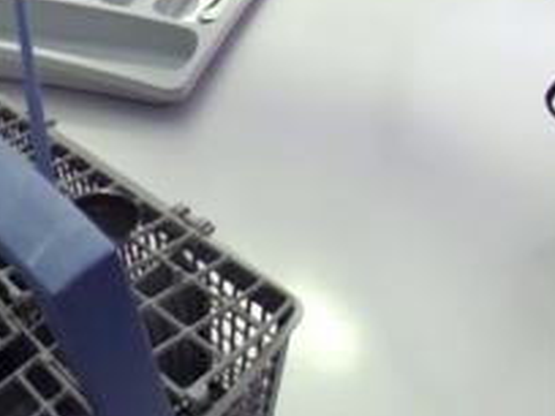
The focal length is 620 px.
how far away is pixel (352, 322) from the camera in this shot
[A] 0.35 m [B] 0.18 m
A
how far away is pixel (390, 319) from the camera in this shot
[A] 0.35 m [B] 0.66 m
A
how far away is pixel (197, 251) from the camera in this shot
[A] 0.15 m [B] 0.33 m [C] 0.50 m [D] 0.23 m
D
how far away is pixel (474, 39) from the camera in this shot
[A] 0.30 m [B] 0.57 m [C] 1.09 m
B
how far away is pixel (466, 275) from the camera in this shot
[A] 0.20 m [B] 0.38 m
B
how far away is pixel (194, 126) from the camera in this shot
[A] 0.66 m [B] 0.46 m
B
Depth estimate for pixel (20, 265), please.
[A] 0.11 m [B] 0.21 m
A
